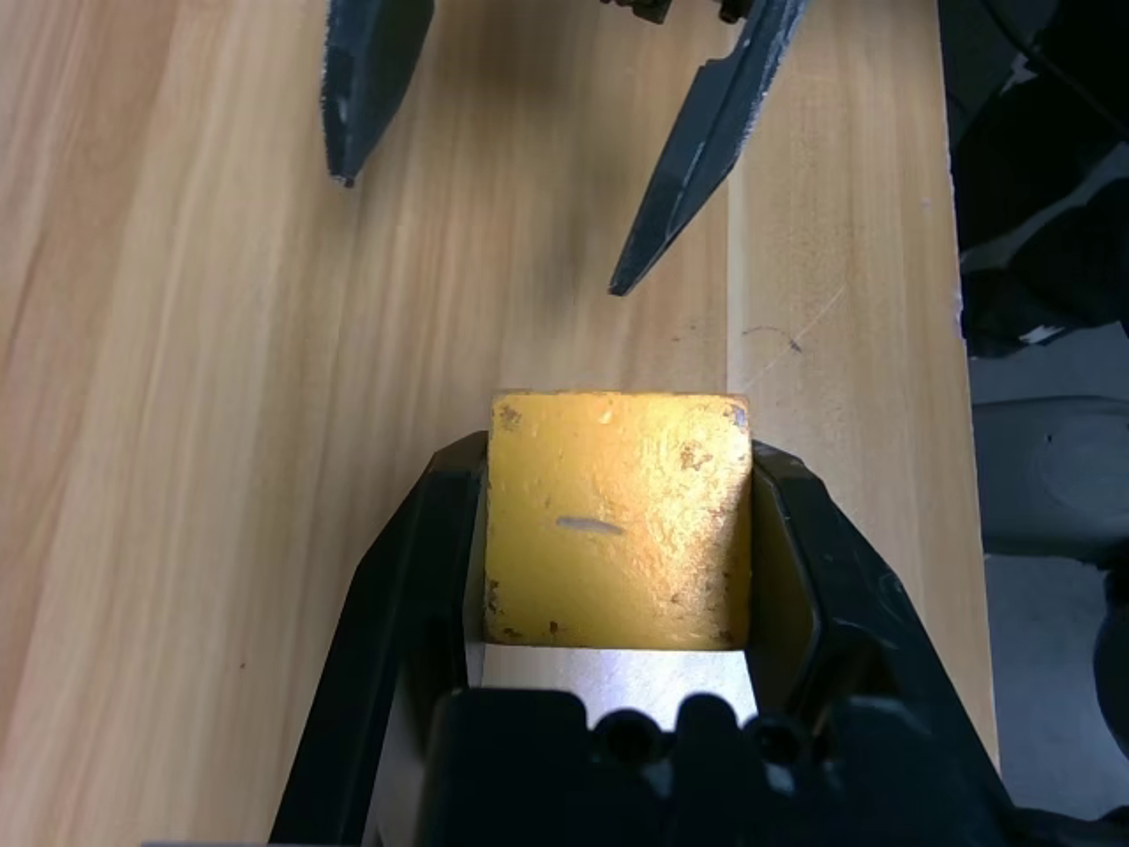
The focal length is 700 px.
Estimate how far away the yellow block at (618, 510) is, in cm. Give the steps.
True span ≈ 3.9 cm
Edge pixels: (616, 646), (620, 394)
Span in the image = √((620 − 616)² + (646 − 394)²) = 252 px
Distance from the camera = focal length × true span ÷ span in the image = 700 × 3.9 ÷ 252 = 10.8 cm
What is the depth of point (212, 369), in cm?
23.6
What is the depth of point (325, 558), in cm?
22.4
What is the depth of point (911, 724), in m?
0.063
